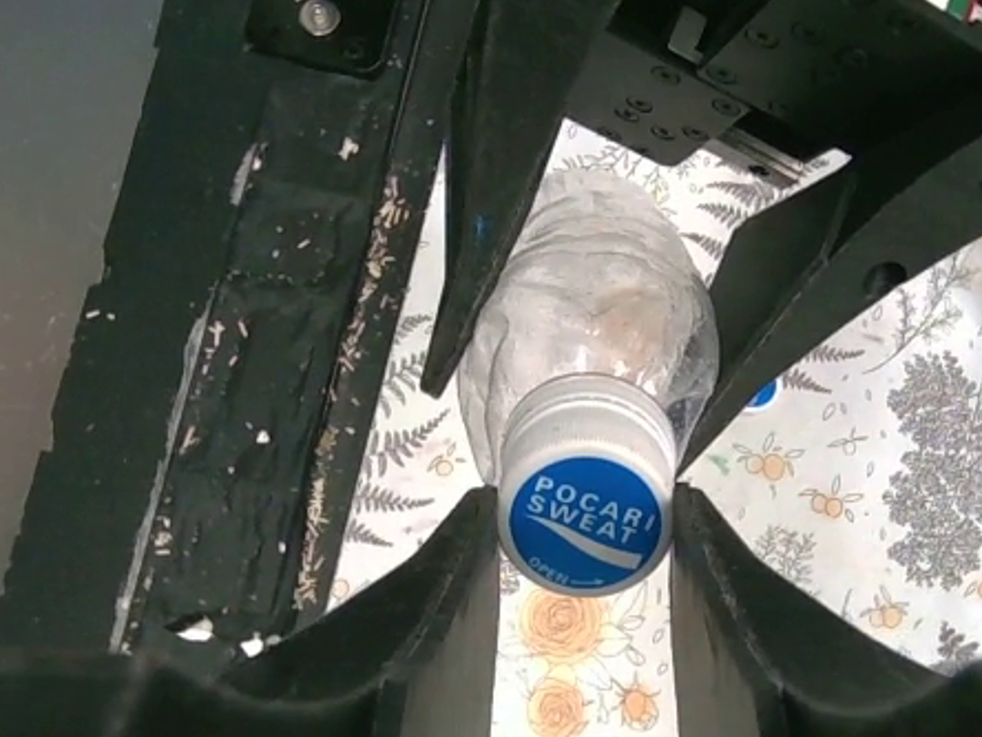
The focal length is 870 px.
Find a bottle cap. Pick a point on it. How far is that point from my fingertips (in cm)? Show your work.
Where the fingertips would meet: pixel (589, 507), depth ≈ 14.9 cm
Bottle cap: pixel (589, 441), depth ≈ 13.5 cm
Forward = object depth - fingertip depth = 13.5 - 14.9 = -1.4 cm
Right of the fingertips ≈ 0.0 cm
Down from the fingertips ≈ -1.2 cm
Total distance = √(forward² + right² + down²) = √((-1.4)² + 0.0² + (-1.2)²) = 1.8 cm
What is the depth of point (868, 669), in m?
0.074
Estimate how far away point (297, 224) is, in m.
0.428
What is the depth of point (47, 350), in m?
0.403
